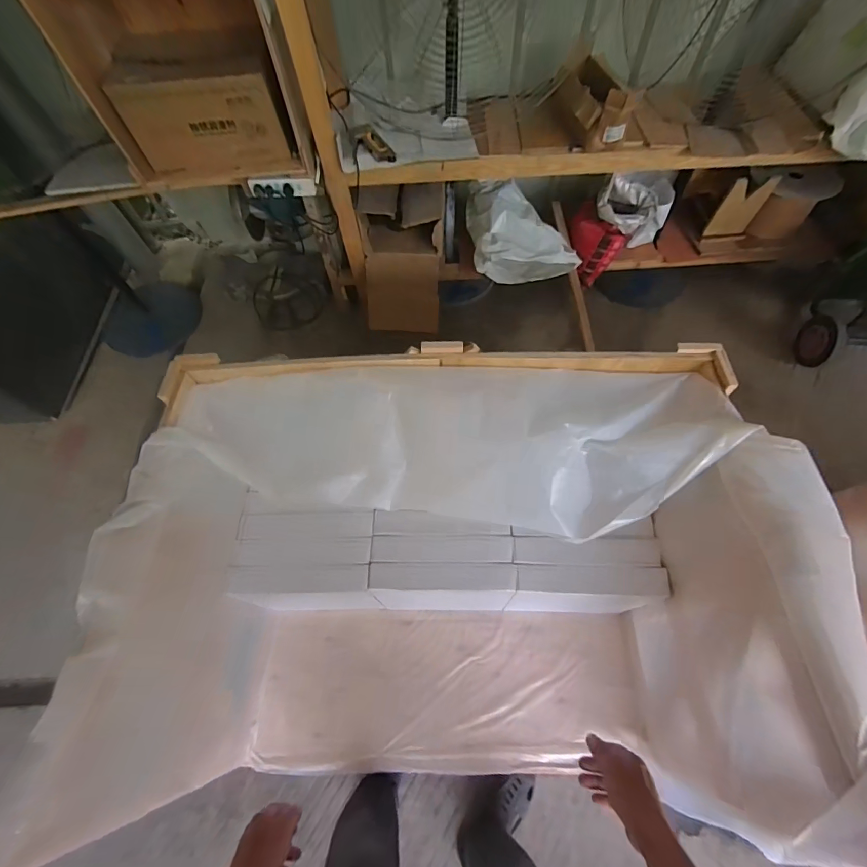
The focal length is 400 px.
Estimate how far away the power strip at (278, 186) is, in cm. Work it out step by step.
Edge pixels: (248, 187), (318, 187)
True size ~ 21.9 cm
Apparent size = 318 - 248 = 70 px
Depth = focal length * true size / apparent size = 400 * 21.9 / 70 = 125.1 cm
